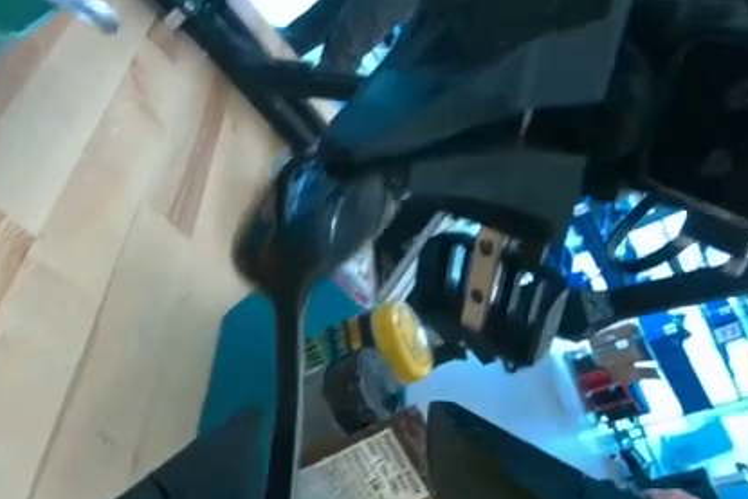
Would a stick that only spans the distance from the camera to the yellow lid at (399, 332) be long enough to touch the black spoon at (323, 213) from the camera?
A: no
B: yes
B
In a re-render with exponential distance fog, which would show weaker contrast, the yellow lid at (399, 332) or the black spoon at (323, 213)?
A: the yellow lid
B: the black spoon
A
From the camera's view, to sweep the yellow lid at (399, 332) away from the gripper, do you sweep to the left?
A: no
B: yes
A
